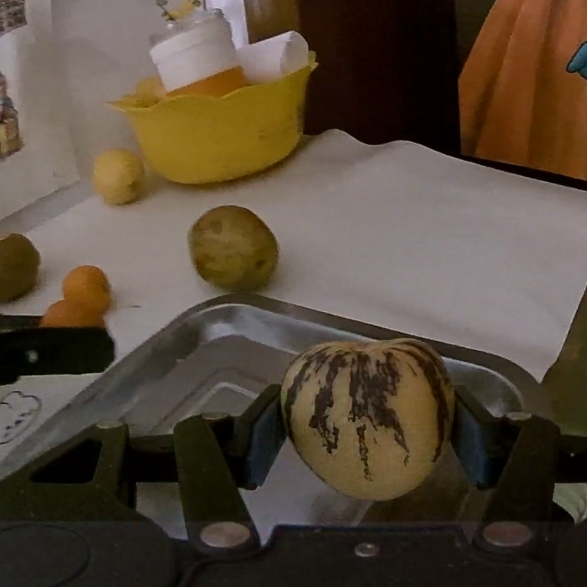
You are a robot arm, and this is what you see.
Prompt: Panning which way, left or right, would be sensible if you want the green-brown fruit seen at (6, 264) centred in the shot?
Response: Left.

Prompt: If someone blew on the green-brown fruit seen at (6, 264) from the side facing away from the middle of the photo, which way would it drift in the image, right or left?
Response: Right.

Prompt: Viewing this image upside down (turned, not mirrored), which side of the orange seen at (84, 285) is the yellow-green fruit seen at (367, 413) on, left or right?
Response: Left.

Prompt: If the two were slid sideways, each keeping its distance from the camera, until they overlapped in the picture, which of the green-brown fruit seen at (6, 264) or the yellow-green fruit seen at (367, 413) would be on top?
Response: The yellow-green fruit.

